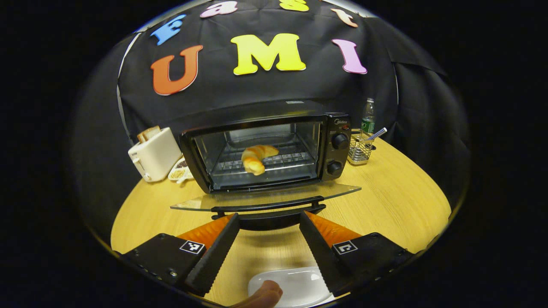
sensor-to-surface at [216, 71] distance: 18.0 inches
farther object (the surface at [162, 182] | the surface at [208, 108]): the surface at [208, 108]
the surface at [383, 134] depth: 26.8 inches
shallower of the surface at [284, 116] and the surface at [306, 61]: the surface at [284, 116]
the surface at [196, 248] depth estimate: 2.3 inches
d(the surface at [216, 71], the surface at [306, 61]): 16.6 inches
